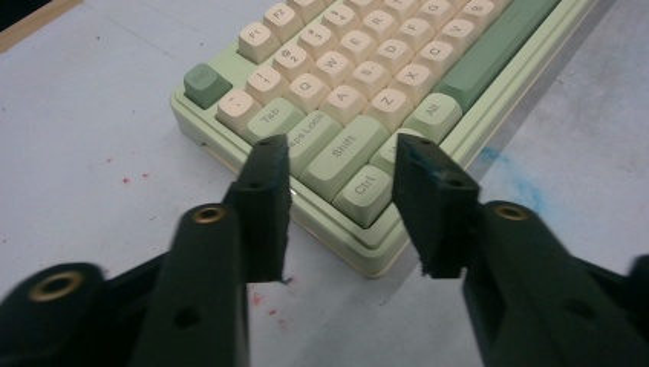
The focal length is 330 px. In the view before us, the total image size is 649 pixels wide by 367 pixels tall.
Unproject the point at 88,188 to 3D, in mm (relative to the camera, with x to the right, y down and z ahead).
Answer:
(-138, 3, 193)

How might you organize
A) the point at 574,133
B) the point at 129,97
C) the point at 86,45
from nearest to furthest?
the point at 574,133
the point at 129,97
the point at 86,45

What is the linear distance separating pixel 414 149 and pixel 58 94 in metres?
0.277

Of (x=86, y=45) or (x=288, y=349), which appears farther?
(x=86, y=45)

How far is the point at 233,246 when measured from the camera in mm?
67

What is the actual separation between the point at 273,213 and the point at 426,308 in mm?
84

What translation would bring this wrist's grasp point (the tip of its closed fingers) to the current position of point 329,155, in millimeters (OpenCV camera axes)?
(-3, -7, 30)

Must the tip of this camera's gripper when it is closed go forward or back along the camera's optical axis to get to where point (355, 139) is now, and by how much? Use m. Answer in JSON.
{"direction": "forward", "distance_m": 0.032}

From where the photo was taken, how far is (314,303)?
138 mm

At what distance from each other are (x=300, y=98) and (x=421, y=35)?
6.9cm

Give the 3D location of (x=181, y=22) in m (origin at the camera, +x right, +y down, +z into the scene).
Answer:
(-0.117, -0.132, 0.268)

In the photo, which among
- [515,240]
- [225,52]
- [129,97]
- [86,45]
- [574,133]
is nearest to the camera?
[515,240]

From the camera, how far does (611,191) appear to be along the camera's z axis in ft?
0.458

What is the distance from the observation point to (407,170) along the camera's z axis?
0.098 metres

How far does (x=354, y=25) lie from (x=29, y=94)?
0.254 metres

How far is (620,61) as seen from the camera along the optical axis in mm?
172

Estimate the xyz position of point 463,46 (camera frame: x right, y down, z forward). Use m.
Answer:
(0.067, -0.067, 0.160)

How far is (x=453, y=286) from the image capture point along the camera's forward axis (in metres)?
0.132

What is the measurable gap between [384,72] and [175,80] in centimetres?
15.3

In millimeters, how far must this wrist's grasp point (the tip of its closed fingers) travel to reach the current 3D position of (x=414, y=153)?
24

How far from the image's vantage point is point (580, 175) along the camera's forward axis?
5.73 inches

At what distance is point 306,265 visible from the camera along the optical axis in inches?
5.80

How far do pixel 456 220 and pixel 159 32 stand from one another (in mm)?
281

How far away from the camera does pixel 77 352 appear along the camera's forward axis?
0.166 feet

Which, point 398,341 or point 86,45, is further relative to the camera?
point 86,45

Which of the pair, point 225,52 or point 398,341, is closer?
point 398,341

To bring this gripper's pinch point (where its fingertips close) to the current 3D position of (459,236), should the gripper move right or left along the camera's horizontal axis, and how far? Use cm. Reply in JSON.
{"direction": "right", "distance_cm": 2.8}
